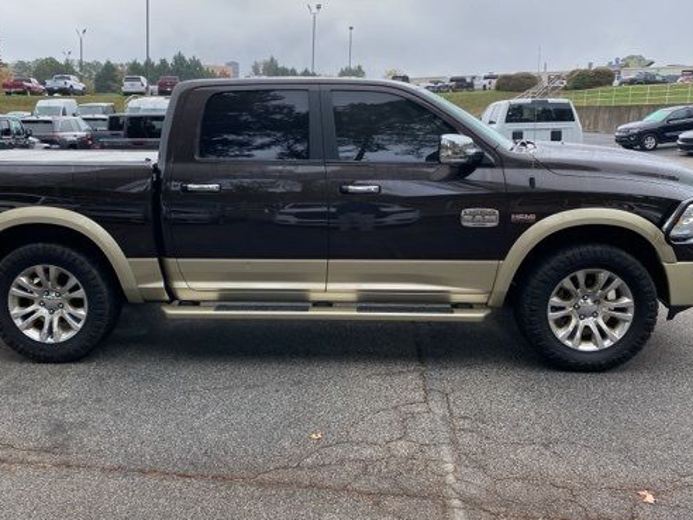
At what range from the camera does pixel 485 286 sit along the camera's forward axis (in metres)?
4.78

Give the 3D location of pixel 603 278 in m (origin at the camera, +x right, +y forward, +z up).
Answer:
(1.67, 4.73, -0.12)

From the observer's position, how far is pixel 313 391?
4.46m

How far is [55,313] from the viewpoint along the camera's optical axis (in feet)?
16.0

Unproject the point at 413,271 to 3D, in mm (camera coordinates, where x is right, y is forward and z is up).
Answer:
(441, 4754, -73)

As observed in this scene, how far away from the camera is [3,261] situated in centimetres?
478

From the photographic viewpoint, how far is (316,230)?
4691 mm

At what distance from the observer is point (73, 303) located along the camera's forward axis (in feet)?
16.1

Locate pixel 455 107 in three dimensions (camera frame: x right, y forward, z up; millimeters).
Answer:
(755, 4953, 1057)

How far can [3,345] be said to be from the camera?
530 centimetres

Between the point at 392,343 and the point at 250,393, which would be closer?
the point at 250,393

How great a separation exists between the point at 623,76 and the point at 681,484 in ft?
223

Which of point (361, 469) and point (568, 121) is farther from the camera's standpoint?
point (568, 121)

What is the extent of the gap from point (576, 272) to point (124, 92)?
55.2m

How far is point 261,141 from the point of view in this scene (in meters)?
4.80

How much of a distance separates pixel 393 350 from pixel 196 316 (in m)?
1.47

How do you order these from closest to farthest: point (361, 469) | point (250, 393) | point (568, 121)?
1. point (361, 469)
2. point (250, 393)
3. point (568, 121)

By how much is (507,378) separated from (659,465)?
1230 mm

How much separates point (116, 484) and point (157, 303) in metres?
1.96

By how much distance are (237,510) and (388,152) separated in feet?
8.31

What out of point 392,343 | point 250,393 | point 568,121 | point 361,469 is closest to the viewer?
point 361,469

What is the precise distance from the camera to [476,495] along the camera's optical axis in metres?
3.33

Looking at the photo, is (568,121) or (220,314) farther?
(568,121)
